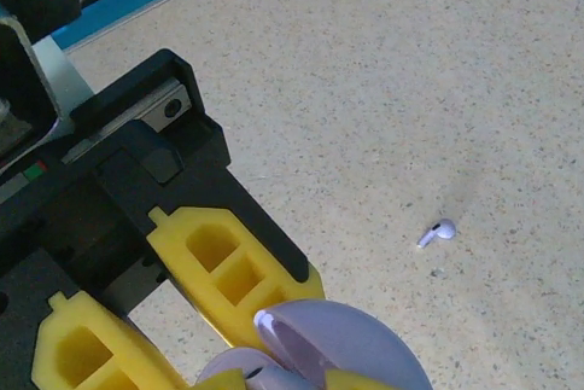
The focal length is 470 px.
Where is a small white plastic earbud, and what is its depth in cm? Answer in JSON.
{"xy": [443, 231], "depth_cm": 38.5}
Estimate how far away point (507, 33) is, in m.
0.466
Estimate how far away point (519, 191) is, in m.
0.397
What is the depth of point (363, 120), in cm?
45.8
